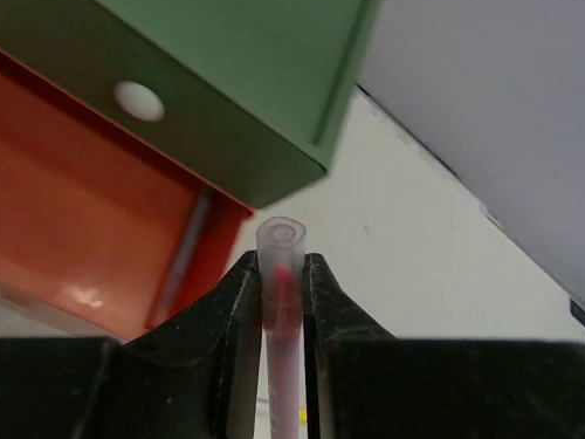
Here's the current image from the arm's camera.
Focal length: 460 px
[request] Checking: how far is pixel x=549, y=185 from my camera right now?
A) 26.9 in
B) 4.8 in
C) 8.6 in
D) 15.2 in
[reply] A
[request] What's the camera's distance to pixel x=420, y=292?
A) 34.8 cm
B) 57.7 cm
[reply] B
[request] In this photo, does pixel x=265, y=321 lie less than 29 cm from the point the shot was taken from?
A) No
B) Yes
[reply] B
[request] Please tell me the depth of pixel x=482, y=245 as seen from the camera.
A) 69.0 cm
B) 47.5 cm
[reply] A
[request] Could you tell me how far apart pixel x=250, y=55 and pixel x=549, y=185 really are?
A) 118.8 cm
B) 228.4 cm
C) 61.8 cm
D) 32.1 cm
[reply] C
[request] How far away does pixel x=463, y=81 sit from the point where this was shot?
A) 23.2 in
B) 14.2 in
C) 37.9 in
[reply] A
